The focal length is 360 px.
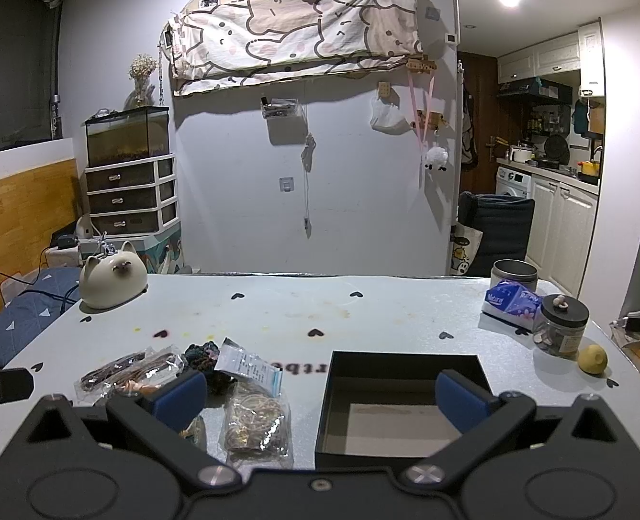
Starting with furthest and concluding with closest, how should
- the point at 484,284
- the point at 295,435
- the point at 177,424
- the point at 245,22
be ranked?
the point at 245,22
the point at 484,284
the point at 295,435
the point at 177,424

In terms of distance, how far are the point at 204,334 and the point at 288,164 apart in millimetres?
893

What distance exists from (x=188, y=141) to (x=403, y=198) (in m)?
0.892

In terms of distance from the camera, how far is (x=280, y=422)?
0.395m

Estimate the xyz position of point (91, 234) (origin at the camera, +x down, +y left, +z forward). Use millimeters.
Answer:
(-124, 957, 1269)

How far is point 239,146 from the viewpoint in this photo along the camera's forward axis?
4.366 feet

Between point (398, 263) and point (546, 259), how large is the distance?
1.537 metres

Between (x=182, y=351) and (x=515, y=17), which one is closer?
(x=182, y=351)

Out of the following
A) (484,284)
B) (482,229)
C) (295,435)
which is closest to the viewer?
(295,435)

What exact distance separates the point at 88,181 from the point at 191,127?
18.45 inches

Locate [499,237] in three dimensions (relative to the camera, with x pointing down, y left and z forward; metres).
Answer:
(-0.107, -0.784, 1.420)

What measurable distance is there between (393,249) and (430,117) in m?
0.551

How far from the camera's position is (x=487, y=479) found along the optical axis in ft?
0.158

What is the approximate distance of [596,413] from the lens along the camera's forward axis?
0.209 ft

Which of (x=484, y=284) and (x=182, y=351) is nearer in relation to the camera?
(x=182, y=351)

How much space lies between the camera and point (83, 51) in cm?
116.9

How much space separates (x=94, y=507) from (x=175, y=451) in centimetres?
2.3

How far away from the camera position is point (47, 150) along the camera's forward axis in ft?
3.823

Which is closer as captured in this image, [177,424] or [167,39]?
[177,424]

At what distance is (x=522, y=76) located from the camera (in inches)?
94.50

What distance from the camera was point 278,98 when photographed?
4.088ft

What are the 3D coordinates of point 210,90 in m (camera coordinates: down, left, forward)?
(-0.657, 0.417, 1.213)

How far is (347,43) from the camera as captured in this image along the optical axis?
1128 millimetres
